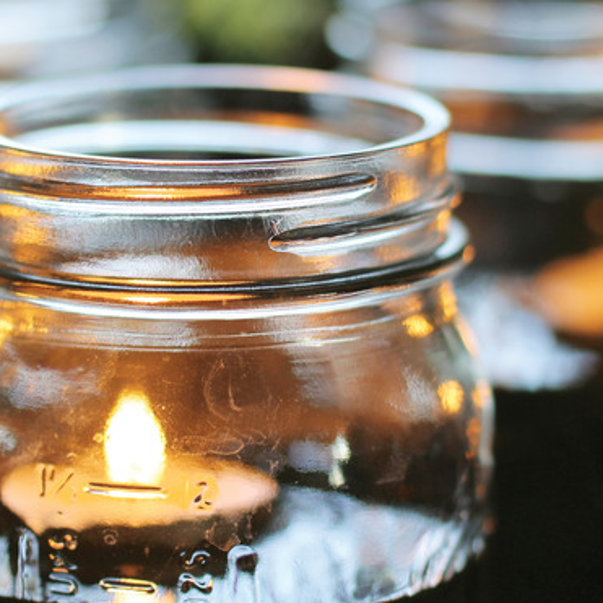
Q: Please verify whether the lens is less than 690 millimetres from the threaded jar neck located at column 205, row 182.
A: yep
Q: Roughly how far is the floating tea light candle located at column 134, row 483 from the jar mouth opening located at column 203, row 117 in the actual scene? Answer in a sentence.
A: Measured in 3D, the distance from the floating tea light candle located at column 134, row 483 to the jar mouth opening located at column 203, row 117 is 89 millimetres.
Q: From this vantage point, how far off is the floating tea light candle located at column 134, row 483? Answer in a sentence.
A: The floating tea light candle located at column 134, row 483 appears at a camera distance of 316 millimetres.
